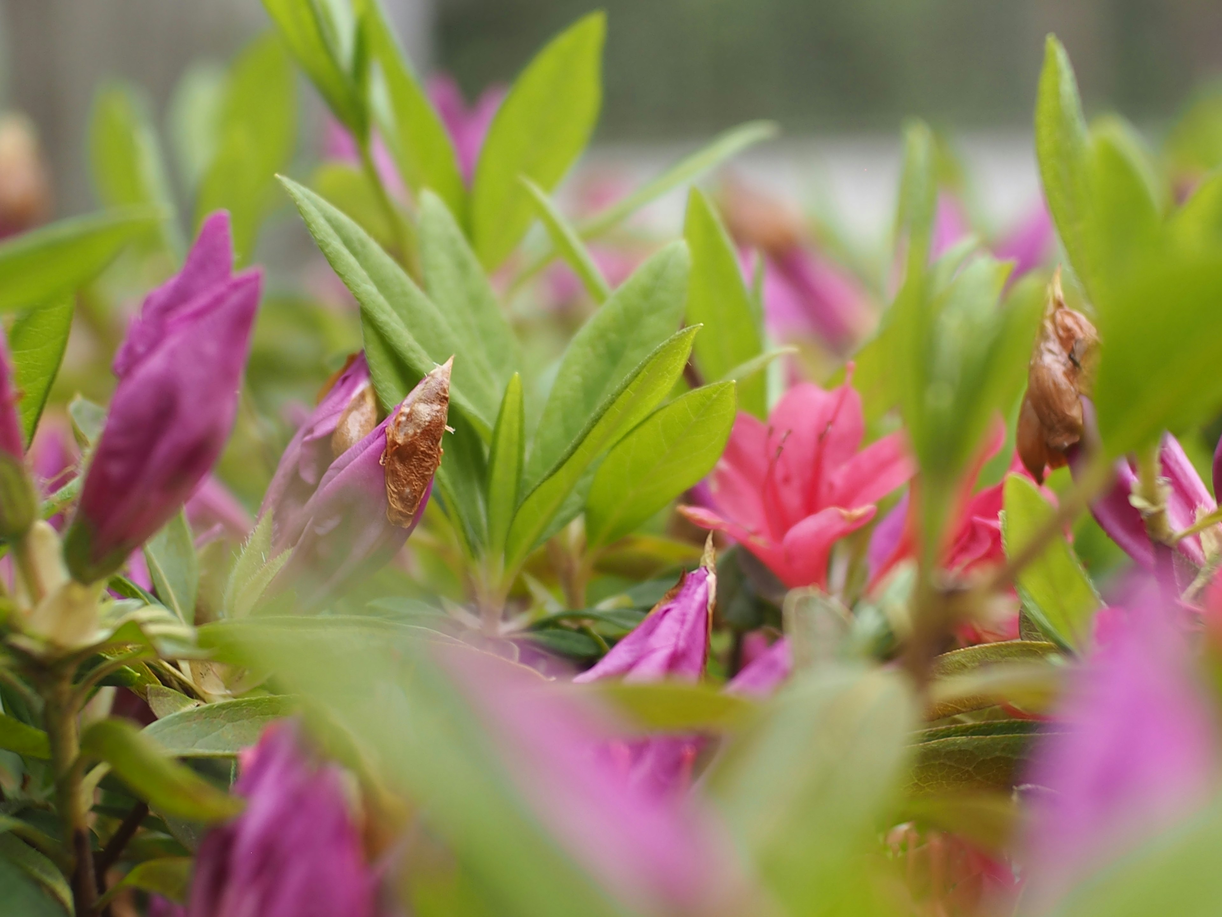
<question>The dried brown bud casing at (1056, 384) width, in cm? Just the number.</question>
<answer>0.6</answer>
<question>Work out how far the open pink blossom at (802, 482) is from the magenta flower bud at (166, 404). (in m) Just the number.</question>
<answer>0.063</answer>
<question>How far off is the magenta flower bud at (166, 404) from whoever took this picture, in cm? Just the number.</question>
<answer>11.8</answer>
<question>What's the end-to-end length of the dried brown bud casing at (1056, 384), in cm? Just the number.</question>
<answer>1.8</answer>
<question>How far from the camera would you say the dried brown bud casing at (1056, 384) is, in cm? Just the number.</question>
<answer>13.9</answer>
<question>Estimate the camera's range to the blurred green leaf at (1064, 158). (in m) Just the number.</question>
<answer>0.141</answer>
